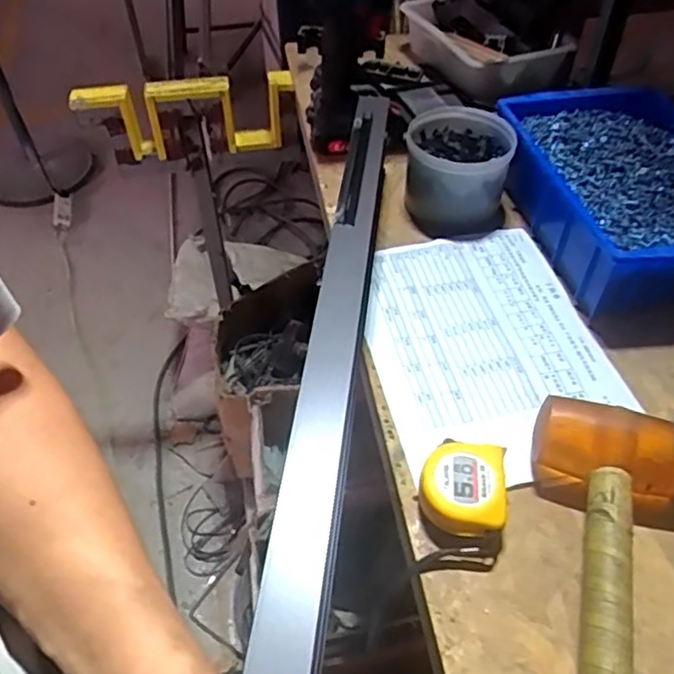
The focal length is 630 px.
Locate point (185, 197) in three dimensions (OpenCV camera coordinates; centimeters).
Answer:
(-51.3, -47.5, 213.3)

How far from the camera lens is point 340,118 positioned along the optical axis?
30.46 inches

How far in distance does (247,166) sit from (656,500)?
6.787 feet

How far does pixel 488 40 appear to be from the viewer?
2.844ft

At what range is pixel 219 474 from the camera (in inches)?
59.58

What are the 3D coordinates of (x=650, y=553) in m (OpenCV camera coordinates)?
(0.227, 0.157, 0.455)

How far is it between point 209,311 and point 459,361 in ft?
3.287

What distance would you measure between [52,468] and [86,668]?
9.3 centimetres

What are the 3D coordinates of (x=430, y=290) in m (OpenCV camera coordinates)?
(0.095, -0.047, 0.638)

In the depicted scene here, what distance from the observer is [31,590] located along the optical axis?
0.293 meters

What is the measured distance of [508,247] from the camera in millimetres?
665

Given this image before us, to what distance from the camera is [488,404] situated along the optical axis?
0.541 meters

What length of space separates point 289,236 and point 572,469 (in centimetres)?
180.1

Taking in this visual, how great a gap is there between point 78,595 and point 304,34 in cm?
96.2

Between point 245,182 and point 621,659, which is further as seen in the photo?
point 245,182

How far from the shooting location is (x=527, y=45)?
32.76 inches

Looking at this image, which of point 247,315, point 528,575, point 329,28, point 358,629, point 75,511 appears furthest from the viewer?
point 247,315

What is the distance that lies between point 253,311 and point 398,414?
89.7 centimetres

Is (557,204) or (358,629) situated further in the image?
(358,629)

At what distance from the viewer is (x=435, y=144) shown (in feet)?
2.347

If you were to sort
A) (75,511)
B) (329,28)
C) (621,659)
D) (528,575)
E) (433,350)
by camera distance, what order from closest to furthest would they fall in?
(75,511), (621,659), (528,575), (433,350), (329,28)

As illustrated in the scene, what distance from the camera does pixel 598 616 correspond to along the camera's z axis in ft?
1.265

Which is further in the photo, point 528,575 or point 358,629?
point 358,629
